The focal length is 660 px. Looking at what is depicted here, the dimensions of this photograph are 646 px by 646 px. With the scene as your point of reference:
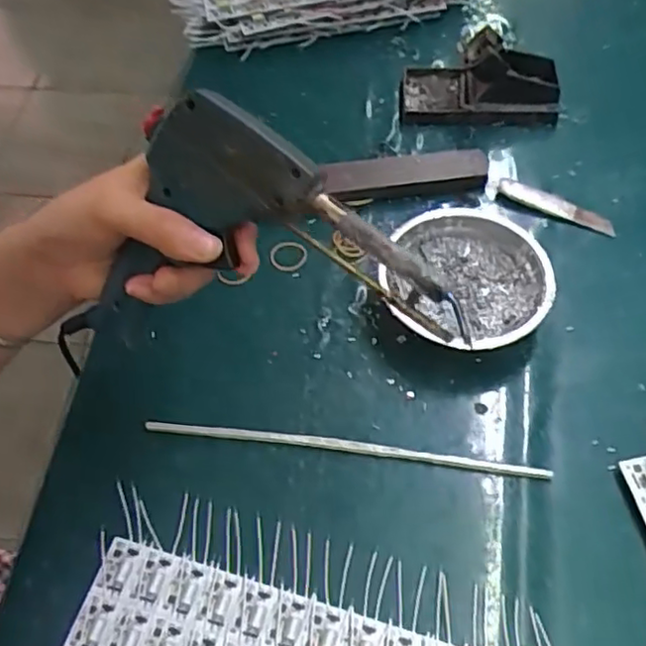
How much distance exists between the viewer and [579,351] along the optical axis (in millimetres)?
503

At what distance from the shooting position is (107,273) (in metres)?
0.354

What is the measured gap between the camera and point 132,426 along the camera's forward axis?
0.466 meters

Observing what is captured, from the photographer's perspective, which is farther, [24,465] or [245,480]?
[24,465]

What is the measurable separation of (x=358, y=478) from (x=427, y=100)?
382 mm

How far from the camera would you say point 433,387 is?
1.603 ft

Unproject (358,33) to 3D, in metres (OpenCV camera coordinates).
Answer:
(0.037, -0.306, 0.694)

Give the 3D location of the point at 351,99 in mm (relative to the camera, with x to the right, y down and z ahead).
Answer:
(29, -228, 672)

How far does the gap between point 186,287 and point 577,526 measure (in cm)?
29.4

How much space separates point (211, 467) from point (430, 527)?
151 millimetres

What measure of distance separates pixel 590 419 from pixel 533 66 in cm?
34.2

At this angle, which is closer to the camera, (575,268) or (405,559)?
(405,559)

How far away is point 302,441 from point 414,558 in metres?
0.107

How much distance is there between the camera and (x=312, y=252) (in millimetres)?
546

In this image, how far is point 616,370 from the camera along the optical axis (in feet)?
1.612

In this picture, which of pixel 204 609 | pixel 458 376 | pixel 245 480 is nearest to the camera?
pixel 204 609

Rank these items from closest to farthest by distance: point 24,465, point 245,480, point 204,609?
point 204,609 < point 245,480 < point 24,465

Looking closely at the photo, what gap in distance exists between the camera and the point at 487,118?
636mm

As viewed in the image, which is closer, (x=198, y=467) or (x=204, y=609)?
(x=204, y=609)

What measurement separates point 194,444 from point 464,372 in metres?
0.205

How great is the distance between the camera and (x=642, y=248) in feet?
1.813

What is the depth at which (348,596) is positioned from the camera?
0.407m

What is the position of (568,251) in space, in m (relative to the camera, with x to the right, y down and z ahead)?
(0.208, -0.061, 0.558)
